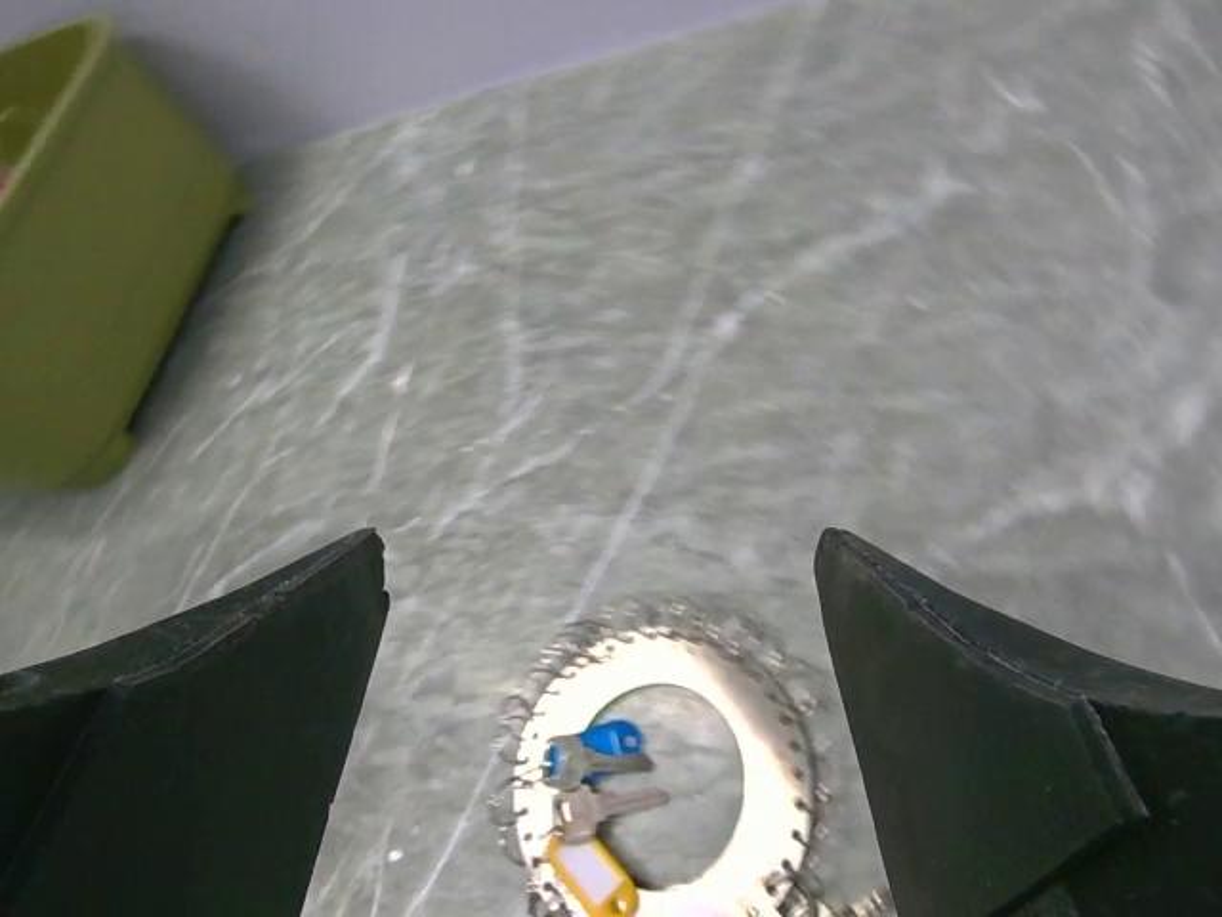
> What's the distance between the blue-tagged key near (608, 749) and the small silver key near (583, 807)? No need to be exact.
3 cm
